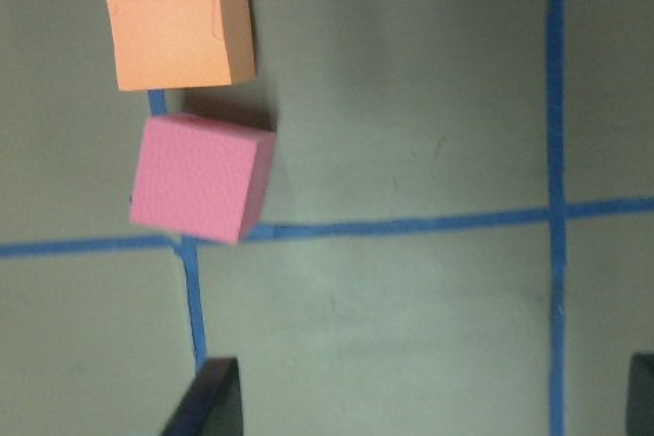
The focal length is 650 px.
Which direction and how far sideways to align the fingertips with the orange block? Answer in a sentence.

The lateral move that lines the hand up with the orange block is 4.7 in to the left.

How far does the orange block lie from the point of view of this shot? Tell me briefly.

The depth of the orange block is 12.6 in.

